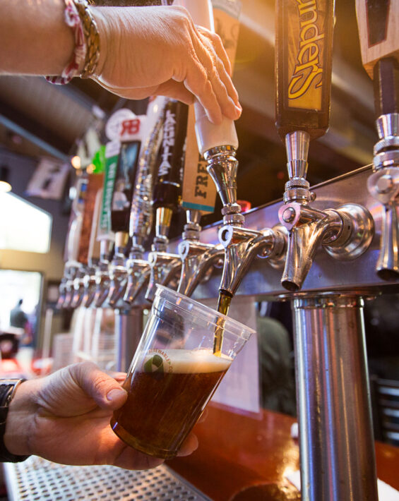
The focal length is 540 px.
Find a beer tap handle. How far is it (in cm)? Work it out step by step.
Location: (169, 166)
Opposite edges: (161, 238), (178, 101)
Apparent size = sqrt((178 - 161)^2 + (238 - 101)^2) = 138 px
Actual size: about 16.0 cm
Distance from the camera = focal length * actual size / apparent size = 540 * 16.0 / 138 = 62.6 cm
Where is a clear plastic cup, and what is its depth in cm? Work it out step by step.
Location: (174, 372)
Opposite edges: (140, 450), (204, 306)
Apparent size = sqrt((204 - 140)^2 + (450 - 306)^2) = 158 px
Actual size: about 13.1 cm
Distance from the camera = focal length * actual size / apparent size = 540 * 13.1 / 158 = 44.8 cm
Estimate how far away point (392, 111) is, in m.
0.402
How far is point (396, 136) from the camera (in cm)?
39.2
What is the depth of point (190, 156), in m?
0.620
